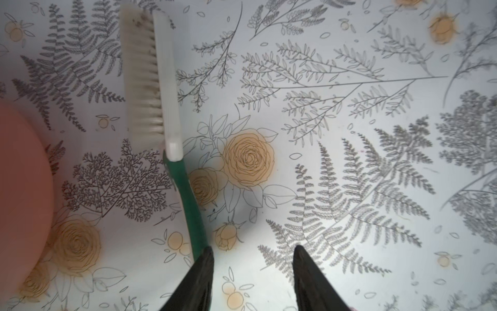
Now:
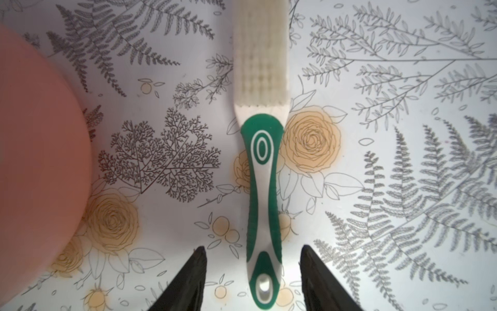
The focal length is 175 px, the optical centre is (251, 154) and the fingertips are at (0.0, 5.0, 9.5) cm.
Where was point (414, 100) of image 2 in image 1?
[332, 118]
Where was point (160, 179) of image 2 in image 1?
[119, 202]
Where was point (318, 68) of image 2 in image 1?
[251, 96]
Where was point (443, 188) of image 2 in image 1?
[363, 191]
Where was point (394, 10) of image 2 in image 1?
[309, 45]
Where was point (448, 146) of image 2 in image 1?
[363, 154]
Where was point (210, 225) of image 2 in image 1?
[165, 240]
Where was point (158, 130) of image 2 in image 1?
[115, 159]
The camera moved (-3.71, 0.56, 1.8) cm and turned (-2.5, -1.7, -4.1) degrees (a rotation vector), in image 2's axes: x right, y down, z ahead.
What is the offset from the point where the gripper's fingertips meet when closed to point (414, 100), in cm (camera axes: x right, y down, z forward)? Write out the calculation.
Same point in image 1: (332, 118)
Lens distortion: small
With the camera's turn undone = (332, 118) rotated by (2.5, 1.7, 4.1) degrees = (342, 116)
Parallax in x = 342 - 414 = -72 px
Pixels from centre = 342 - 251 = 91 px
Depth = (focal length · move right - pixels from centre · move ahead) / parallax = (175 · (-3.71) - 91 · 1.8) / (-72) = (-649.25 - 163.8) / (-72) = -813.05 / (-72) = 11.3 cm
Right of the camera ≈ 10.6 cm
Down from the camera ≈ -3.3 cm
Offset = (right, down, depth) - fingertips = (10.6, -3.3, 11.3) - (0.0, 5.0, 9.5) = (10.6, -8.3, 1.8) cm
Between the fingers? no
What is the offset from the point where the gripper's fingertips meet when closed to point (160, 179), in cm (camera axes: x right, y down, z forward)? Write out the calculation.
Same point in image 1: (119, 202)
Lens distortion: small
With the camera's turn undone = (119, 202) rotated by (2.5, 1.7, 4.1) degrees = (125, 184)
Parallax in x = 125 - 160 = -35 px
Pixels from centre = 125 - 251 = -126 px
Depth = (focal length · move right - pixels from centre · move ahead) / parallax = (175 · (-3.71) - (-126) · 1.8) / (-35) = (-649.25 - (-226.8)) / (-35) = -422.45 / (-35) = 12.1 cm
Right of the camera = (x - centre x) · depth / focal length = (160 - 251) · 12.1 / 175 = -6.3 cm
Down from the camera = (y - centre y) · depth / focal length = (179 - 154) · 12.1 / 175 = 1.7 cm
Offset = (right, down, depth) - fingertips = (-6.3, 1.7, 12.1) - (0.0, 5.0, 9.5) = (-6.3, -3.3, 2.6) cm
Between the fingers? no
